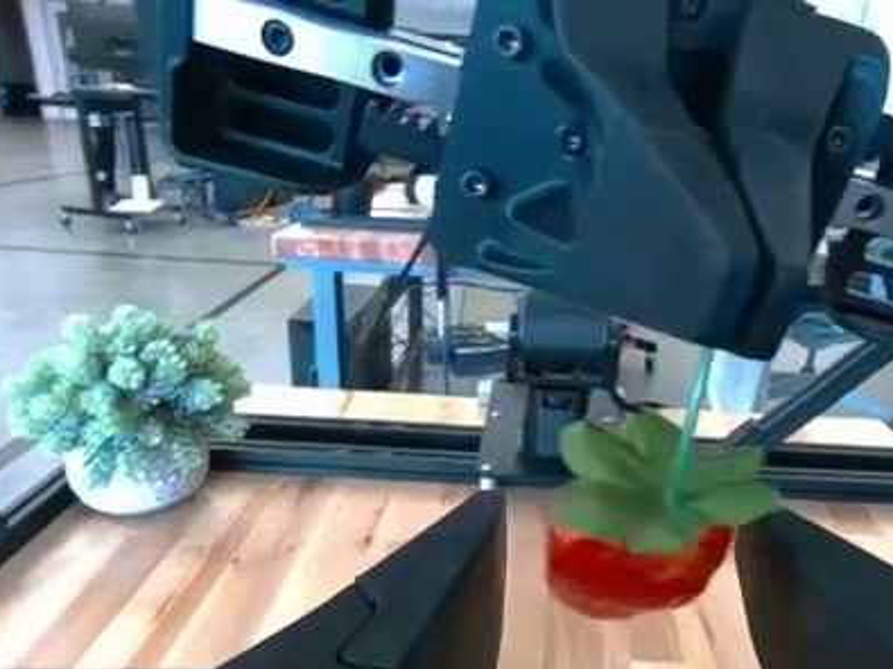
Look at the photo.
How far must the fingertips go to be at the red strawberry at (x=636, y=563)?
approximately 0.4 cm

